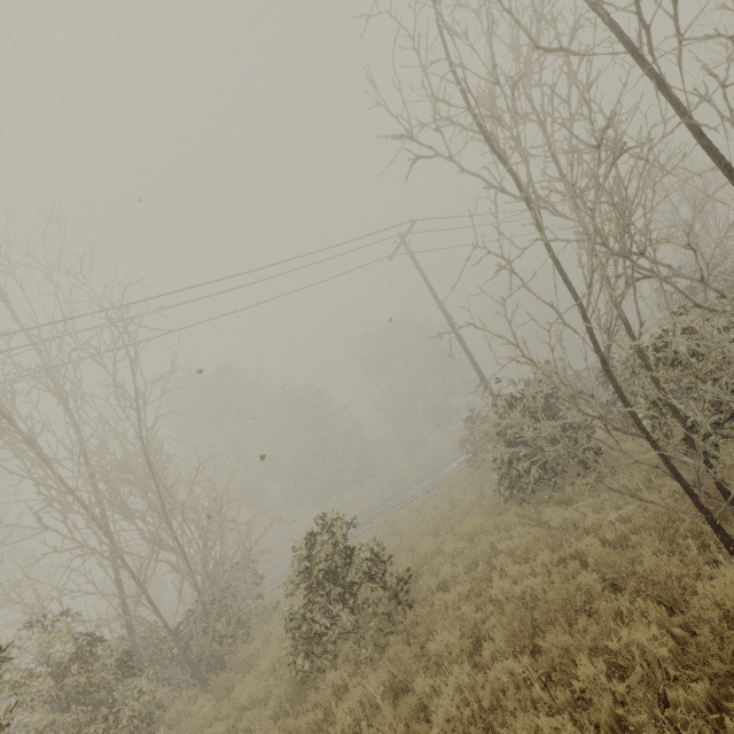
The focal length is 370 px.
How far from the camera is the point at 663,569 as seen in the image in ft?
17.0

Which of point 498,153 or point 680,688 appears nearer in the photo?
point 680,688

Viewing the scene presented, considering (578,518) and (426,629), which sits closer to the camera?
(426,629)

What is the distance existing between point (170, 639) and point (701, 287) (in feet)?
71.4

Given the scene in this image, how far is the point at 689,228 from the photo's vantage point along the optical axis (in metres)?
4.49

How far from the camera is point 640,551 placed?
19.0 ft

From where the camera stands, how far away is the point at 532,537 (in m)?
7.74

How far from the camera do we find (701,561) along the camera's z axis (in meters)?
5.06

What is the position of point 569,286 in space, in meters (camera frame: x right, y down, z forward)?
(3.24, -1.29, 5.88)

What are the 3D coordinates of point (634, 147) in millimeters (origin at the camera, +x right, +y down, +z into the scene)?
(3620, -2969, 4961)

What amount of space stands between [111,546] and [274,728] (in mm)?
5881

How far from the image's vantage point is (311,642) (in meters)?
7.58

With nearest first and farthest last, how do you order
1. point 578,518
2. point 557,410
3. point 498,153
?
point 498,153 < point 578,518 < point 557,410

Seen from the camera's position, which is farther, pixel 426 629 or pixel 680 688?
pixel 426 629

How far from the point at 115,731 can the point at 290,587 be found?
3.51m

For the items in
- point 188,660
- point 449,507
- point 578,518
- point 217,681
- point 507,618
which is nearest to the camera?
point 507,618

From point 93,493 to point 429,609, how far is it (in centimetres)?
903

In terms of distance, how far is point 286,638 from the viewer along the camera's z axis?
35.1 feet

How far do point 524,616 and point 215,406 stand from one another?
30441 millimetres

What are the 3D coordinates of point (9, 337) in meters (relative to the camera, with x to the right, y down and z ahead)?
(-11.44, -0.94, 11.75)

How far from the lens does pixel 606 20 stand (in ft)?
14.4
